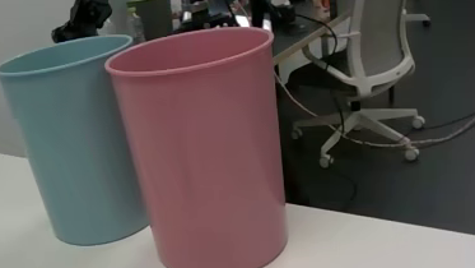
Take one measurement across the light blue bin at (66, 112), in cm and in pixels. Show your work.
Real size ~ 26.7 cm
Edges: (61, 43), (110, 240)
Size in the image = sqrt((110 - 61)**2 + (240 - 43)**2) = 203 px
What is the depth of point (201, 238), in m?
0.490
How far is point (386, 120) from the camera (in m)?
2.790
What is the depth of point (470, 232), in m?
1.871
